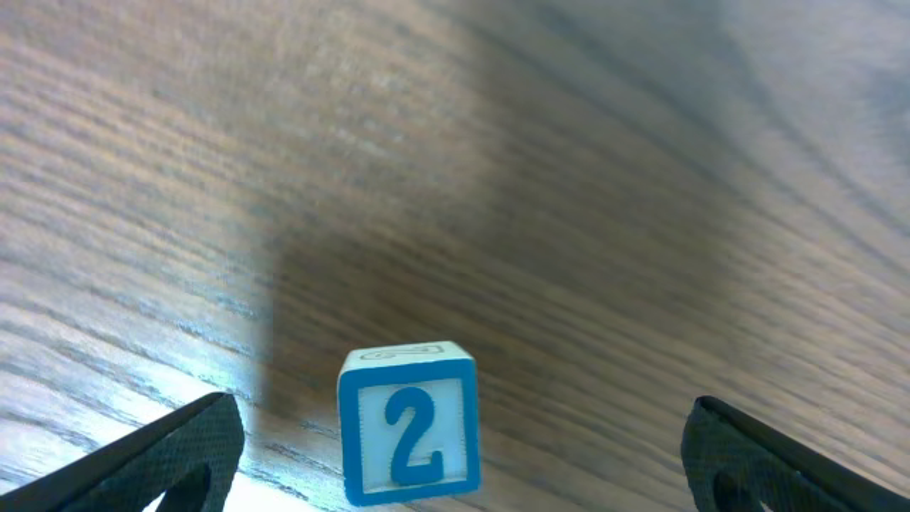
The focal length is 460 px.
**Could you tell me how far to the left or right the cube at pixel (x=405, y=383) is from the fingers? Round it.**
Left 1 centimeter

